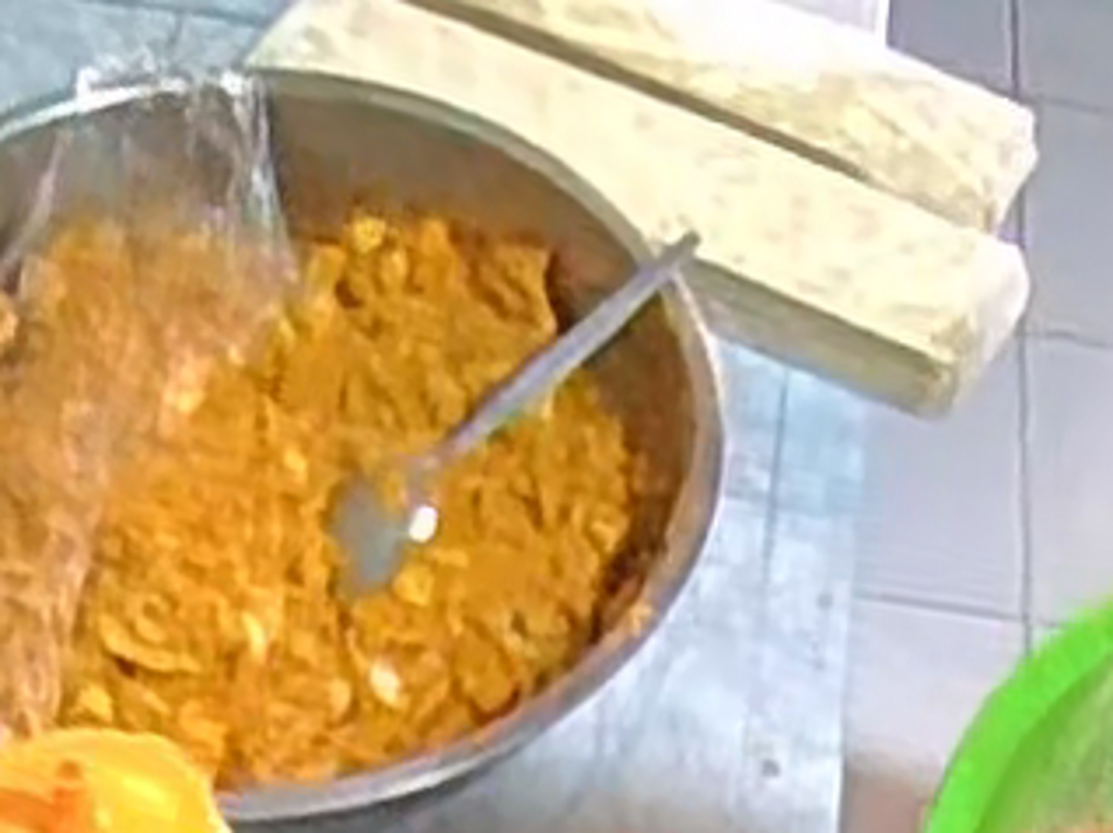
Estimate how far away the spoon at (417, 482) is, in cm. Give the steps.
Opposite edges: (690, 232), (347, 591)
True size parallel to the image plane ≈ 16.0 cm
Apparent size = √((690 - 347)² + (591 - 232)²) = 497 px
Focal length ≈ 2360 px
Distance = focal length × true size / apparent size = 2360 × 16.0 / 497 = 76.0 cm
